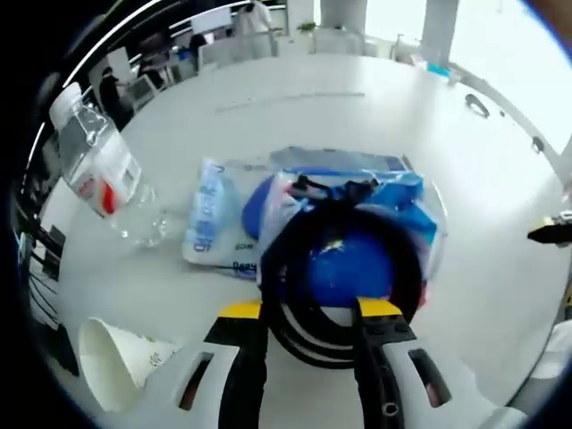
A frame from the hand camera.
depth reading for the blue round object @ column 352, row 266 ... 12.1 centimetres.
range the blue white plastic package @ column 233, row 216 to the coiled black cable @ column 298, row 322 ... 9.9 centimetres.
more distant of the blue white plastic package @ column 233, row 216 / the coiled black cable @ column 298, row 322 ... The blue white plastic package.
